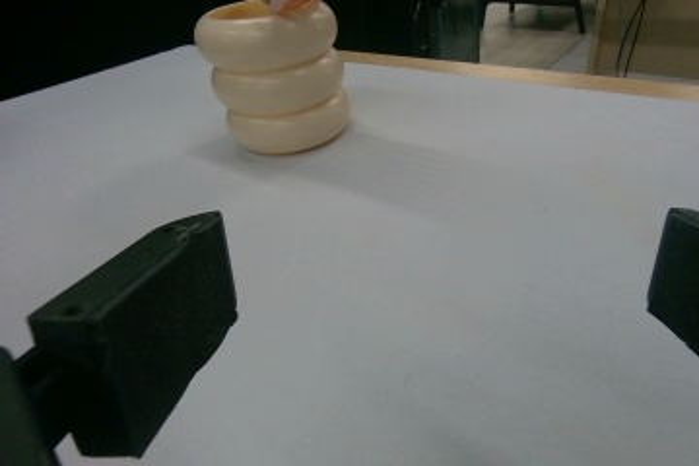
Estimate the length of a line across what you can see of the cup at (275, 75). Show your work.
True size: about 9.7 cm
Edge pixels: (213, 85), (342, 66)
Size in pixels = sqrt((342 - 213)^2 + (85 - 66)^2) = 130 px
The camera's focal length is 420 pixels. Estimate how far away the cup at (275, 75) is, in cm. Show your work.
Distance from the camera = focal length * true size / size in pixels = 420 * 9.7 / 130 = 31.3 cm
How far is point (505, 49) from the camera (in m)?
2.867
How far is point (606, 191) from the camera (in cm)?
26.0
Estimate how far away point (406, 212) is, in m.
0.261
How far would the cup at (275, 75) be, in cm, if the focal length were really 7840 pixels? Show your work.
Distance from the camera = focal length * true size / size in pixels = 7840 * 9.7 / 130 = 585.0 cm
